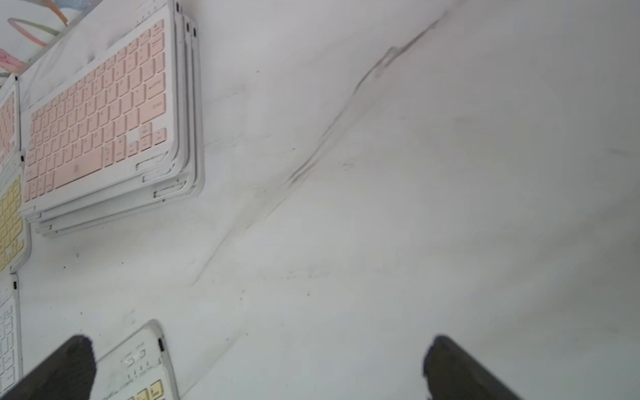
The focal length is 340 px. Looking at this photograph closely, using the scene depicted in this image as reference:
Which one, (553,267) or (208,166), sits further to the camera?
(208,166)

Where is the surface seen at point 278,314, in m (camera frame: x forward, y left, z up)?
(0.211, 0.027, -0.063)

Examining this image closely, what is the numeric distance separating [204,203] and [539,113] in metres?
0.201

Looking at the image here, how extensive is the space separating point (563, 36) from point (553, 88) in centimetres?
2.3

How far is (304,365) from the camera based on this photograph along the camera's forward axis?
20.1cm

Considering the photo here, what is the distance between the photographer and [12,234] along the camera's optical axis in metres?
0.375

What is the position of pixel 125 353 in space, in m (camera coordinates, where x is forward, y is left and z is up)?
(0.263, 0.157, -0.115)

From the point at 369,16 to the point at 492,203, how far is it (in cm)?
12.0

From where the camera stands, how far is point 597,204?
0.159m

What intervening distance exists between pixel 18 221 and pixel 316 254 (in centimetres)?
40.6

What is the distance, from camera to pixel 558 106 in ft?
0.546

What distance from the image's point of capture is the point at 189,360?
0.773 feet

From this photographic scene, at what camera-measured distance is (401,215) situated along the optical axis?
0.618 feet

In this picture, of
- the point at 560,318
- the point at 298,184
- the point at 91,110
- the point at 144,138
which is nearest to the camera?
the point at 560,318

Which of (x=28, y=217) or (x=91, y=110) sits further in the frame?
(x=28, y=217)

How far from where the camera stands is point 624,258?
15.4cm

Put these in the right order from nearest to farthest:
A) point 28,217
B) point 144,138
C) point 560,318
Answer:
point 560,318
point 144,138
point 28,217

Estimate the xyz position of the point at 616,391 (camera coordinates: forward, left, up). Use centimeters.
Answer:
(15.2, -10.3, -6.2)

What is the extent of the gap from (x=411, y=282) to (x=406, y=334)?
0.023 metres

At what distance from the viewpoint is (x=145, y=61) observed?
24.8cm

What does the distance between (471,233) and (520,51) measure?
8.2 cm

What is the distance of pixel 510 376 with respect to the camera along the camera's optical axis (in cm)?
16.4

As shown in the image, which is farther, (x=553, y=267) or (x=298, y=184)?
(x=298, y=184)
